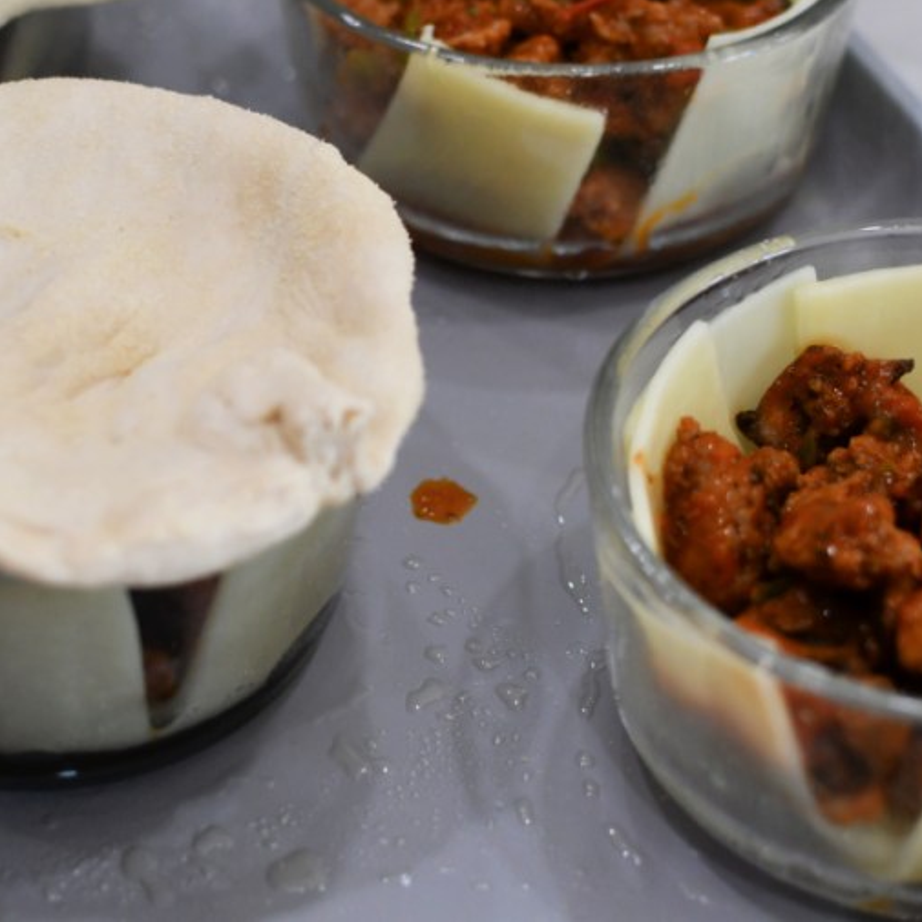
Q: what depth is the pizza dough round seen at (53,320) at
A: 0.518 metres
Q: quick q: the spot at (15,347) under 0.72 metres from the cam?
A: Yes
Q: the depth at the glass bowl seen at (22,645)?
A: 0.490 metres
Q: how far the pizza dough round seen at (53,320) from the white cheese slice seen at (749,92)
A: 0.181 metres
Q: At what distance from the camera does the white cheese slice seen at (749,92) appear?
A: 0.604 metres
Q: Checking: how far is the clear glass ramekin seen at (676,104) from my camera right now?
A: 0.596 metres
